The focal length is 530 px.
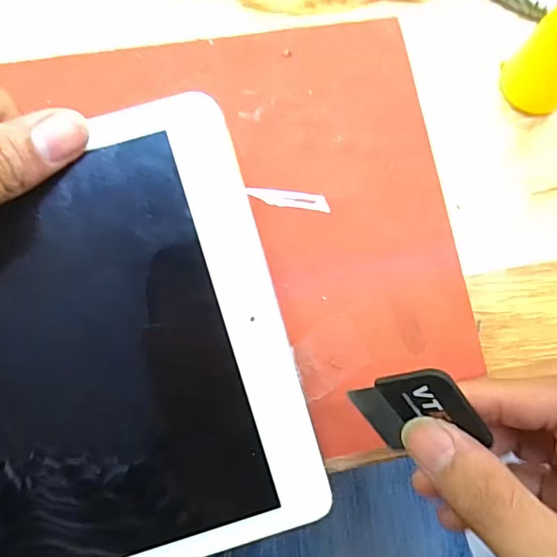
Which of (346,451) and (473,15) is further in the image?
(473,15)

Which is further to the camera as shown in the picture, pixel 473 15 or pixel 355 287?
pixel 473 15

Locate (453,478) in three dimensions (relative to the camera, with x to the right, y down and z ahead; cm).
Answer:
(5.6, 6.3, 16.8)

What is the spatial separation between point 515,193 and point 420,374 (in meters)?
0.131

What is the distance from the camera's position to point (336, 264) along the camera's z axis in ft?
0.767

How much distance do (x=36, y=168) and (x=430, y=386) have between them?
146 mm

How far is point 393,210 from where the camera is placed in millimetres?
241

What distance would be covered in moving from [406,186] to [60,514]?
1.167 feet

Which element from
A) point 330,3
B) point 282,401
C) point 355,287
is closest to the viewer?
point 282,401

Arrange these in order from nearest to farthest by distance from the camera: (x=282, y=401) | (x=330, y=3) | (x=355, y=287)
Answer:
(x=282, y=401) < (x=355, y=287) < (x=330, y=3)

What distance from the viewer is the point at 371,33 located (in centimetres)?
25.5

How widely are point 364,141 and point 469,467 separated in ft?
0.481

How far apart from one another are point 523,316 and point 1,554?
0.375 m

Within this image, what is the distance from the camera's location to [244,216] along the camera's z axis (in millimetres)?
195

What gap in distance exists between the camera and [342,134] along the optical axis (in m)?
0.245

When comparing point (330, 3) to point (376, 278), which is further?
point (330, 3)

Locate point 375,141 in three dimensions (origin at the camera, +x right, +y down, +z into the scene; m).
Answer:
(0.045, -0.063, 0.246)

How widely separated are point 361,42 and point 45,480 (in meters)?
0.409

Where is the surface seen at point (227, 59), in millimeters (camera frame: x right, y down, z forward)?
(-24, -101, 246)

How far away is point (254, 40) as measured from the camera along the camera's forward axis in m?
0.249

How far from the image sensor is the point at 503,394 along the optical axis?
17.2 cm

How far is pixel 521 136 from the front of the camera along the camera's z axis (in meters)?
0.264

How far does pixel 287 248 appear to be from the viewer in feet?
0.765
